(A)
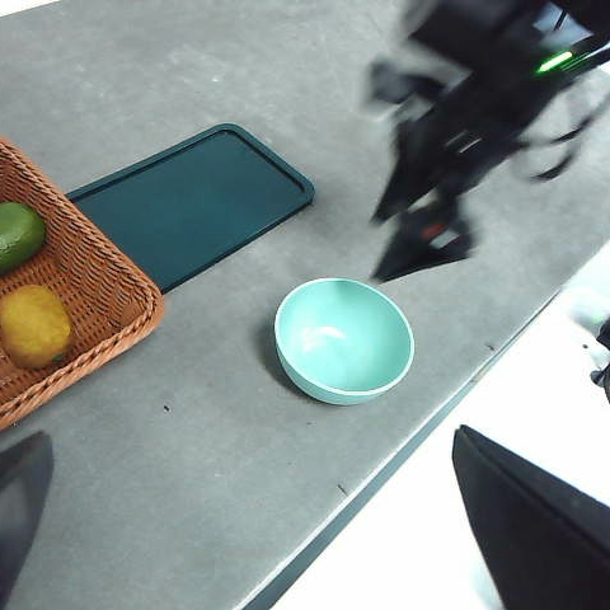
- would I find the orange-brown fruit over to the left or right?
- left
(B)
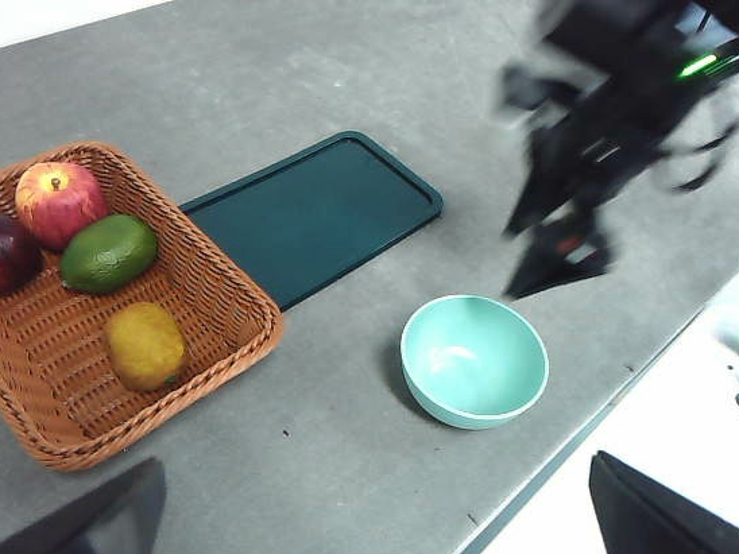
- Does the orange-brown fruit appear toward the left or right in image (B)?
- left
